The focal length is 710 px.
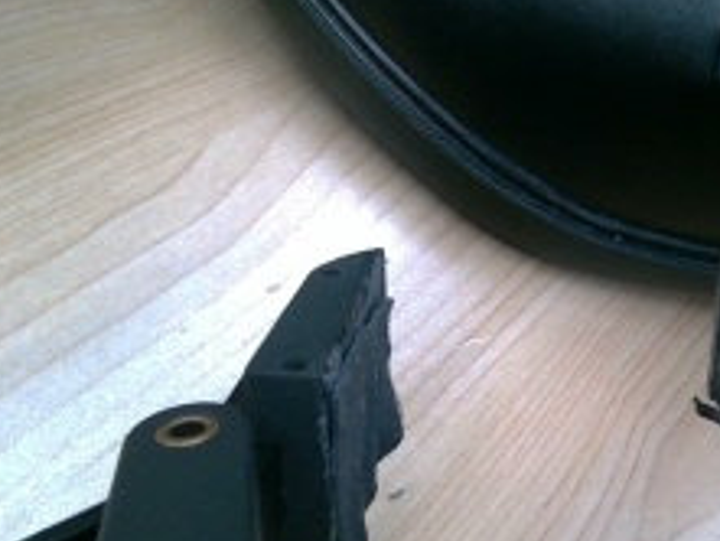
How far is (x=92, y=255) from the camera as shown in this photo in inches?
5.92

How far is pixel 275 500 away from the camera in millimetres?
76

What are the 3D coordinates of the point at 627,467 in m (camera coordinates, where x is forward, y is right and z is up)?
(0.148, 0.059, -0.044)

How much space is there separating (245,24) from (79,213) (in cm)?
6.3

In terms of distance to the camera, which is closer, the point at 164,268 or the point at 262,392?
the point at 262,392

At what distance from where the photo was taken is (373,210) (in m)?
0.17

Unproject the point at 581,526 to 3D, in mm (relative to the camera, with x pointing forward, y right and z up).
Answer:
(141, 46, -54)

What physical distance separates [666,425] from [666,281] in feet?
0.11

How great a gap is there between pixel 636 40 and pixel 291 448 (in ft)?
0.34

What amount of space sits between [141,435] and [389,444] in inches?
1.79

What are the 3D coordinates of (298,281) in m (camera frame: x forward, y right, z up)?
(0.155, -0.012, -0.003)

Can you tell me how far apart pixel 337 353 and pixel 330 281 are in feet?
0.06

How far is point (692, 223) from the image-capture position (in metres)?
0.14

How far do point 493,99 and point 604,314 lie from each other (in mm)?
58

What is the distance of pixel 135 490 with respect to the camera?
6.5 cm

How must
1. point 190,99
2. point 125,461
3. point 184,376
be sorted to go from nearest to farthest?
point 125,461 < point 184,376 < point 190,99

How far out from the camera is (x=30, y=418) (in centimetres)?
13.5

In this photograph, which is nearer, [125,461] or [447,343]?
[125,461]

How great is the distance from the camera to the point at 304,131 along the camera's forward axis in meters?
0.17

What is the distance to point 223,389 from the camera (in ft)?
0.47

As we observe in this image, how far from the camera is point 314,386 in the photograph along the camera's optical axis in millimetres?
73

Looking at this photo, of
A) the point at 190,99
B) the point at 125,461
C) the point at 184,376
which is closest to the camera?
the point at 125,461

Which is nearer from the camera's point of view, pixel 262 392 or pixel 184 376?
pixel 262 392
